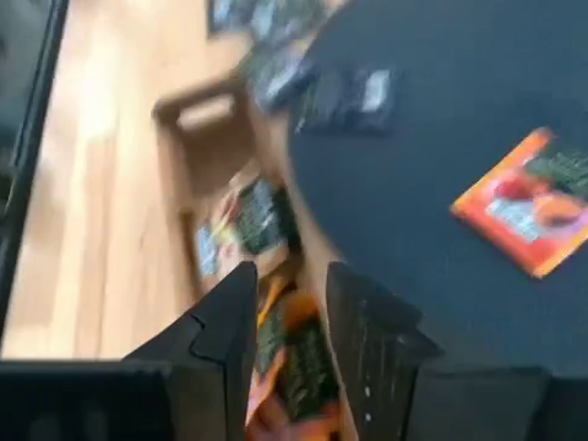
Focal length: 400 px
<question>Give me the depth of the spot at column 349, row 261. Use a full sentence.</question>
<answer>The spot at column 349, row 261 sits 26.8 centimeters from the camera.</answer>
<question>Looking at this photo, what's the depth of the spot at column 407, row 407? Use a full sentence.</question>
<answer>In this image, the depth of the spot at column 407, row 407 is roughly 6.4 centimeters.</answer>
<question>Find how much deeper the spot at column 42, row 67 is than the spot at column 472, row 34 in this image. Use a full sentence.</question>
<answer>Subtracting the depth of the spot at column 472, row 34 from that of the spot at column 42, row 67 gives 10.6 centimeters.</answer>
<question>Tell me which of the spot at column 262, row 331 and the spot at column 15, row 112 sits nearer to the lens. Use a full sentence.</question>
<answer>Of the spot at column 262, row 331 and the spot at column 15, row 112, nearest the camera position is the spot at column 262, row 331.</answer>
